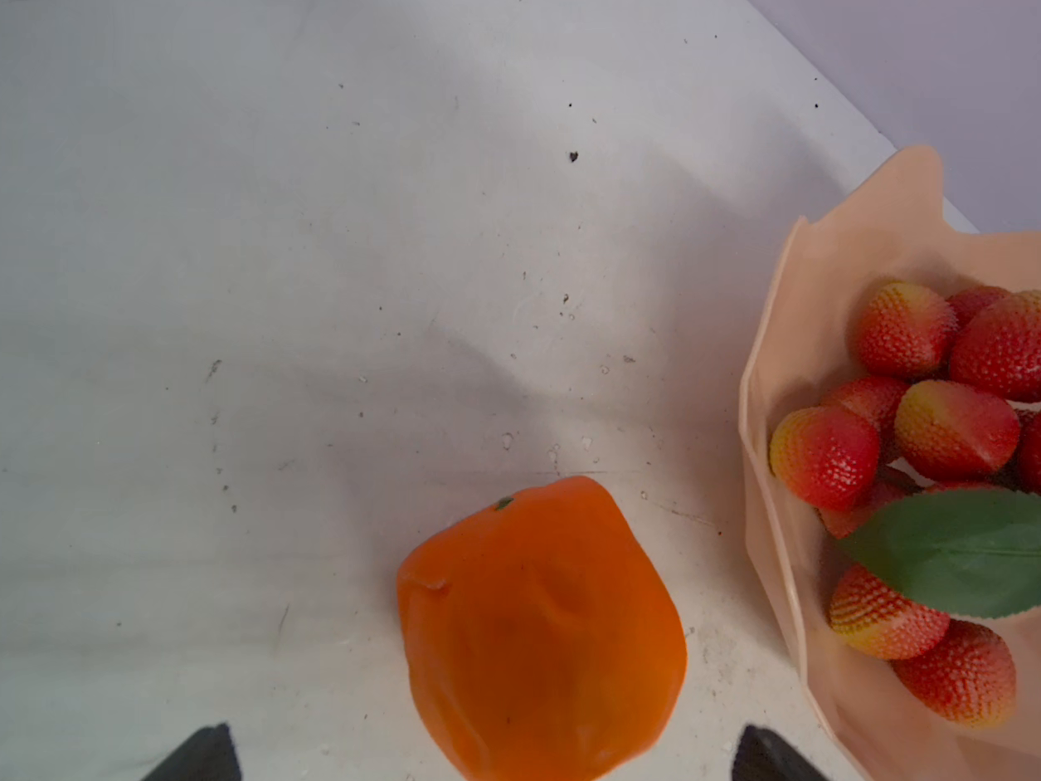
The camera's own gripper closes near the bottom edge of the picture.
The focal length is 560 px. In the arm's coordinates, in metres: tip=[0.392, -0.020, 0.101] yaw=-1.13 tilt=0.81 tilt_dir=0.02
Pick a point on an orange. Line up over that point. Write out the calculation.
Orange: pixel (542, 629)
Spot straight below the gripper: (411, 718)
Offset right in the picture ≈ 0.021 m
Offset up in the picture ≈ 0.020 m
Picture right, in the arm's axes = (cos(yaw), sin(yaw)) = (cos(-1.13), sin(-1.13)) = (0.427, -0.904)
Picture up, in the arm's axes = (-sin(yaw), cos(yaw)) = (0.904, 0.427)
Move = offset right × picture right + offset up × picture up = 0.021 × (0.427, -0.904) + 0.020 × (0.904, 0.427) = (0.027, -0.010) m
Goal = tip + move = (0.392, -0.020) + (0.027, -0.010) = (0.419, -0.030) m
Length of the move = √(0.027² + (-0.010)²) = 0.029 m
Lined up before the move (within 0.02 m)? 0.029 ≥ 0.02, so no
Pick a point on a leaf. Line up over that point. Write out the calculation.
Leaf: pixel (979, 553)
Spot straight below the gripper: (411, 718)
Offset right in the picture ≈ 0.178 m
Offset up in the picture ≈ 0.039 m
Picture right, in the arm's axes = (cos(yaw), sin(yaw)) = (cos(-1.13), sin(-1.13)) = (0.427, -0.904)
Picture up, in the arm's axes = (-sin(yaw), cos(yaw)) = (0.904, 0.427)
Move = offset right × picture right + offset up × picture up = 0.178 × (0.427, -0.904) + 0.039 × (0.904, 0.427) = (0.111, -0.144) m
Goal = tip + move = (0.392, -0.020) + (0.111, -0.144) = (0.503, -0.164) m
Length of the move = √(0.111² + (-0.144)²) = 0.182 m
Lined up before the move (within 0.02 m)? 0.182 ≥ 0.02, so no
